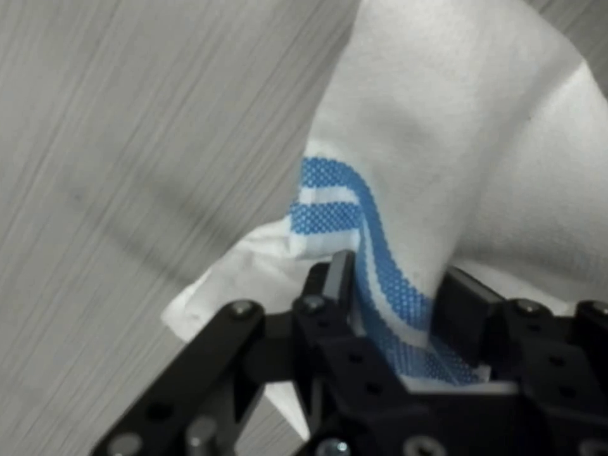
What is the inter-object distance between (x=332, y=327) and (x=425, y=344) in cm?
4.1

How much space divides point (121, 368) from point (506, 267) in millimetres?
176

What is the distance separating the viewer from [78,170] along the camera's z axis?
179mm

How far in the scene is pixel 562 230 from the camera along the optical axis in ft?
0.477

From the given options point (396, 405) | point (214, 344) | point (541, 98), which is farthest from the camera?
point (541, 98)

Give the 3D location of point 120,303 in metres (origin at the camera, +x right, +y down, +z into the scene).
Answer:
(-0.081, 0.033, 0.204)

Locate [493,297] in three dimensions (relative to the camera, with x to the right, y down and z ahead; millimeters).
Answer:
(56, 21, 138)

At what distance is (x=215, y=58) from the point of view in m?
0.156

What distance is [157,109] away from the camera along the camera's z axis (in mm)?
166

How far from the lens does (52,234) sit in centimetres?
19.3

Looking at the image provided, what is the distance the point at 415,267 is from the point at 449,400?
51mm

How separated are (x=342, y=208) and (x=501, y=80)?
58 millimetres

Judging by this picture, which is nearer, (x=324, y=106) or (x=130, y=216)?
(x=324, y=106)

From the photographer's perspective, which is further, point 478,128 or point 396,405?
point 478,128

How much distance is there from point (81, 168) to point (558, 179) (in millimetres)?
167

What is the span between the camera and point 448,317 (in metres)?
0.152

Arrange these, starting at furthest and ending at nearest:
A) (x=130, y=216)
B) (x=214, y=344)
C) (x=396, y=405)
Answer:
(x=130, y=216)
(x=214, y=344)
(x=396, y=405)

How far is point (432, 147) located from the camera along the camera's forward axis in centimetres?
13.9

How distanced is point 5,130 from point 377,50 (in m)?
0.141

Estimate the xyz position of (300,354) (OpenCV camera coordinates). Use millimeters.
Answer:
(-1, 30, 111)

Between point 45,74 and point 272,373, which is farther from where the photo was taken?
point 45,74

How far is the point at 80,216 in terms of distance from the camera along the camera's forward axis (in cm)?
18.8

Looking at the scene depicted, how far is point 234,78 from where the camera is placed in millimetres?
158
